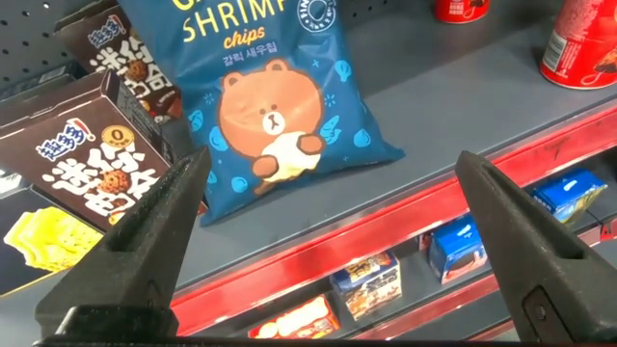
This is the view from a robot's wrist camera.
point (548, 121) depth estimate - 12 in
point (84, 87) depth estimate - 9 in
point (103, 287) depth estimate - 3 in
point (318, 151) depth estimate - 10 in
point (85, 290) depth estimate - 3 in
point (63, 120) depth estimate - 8 in
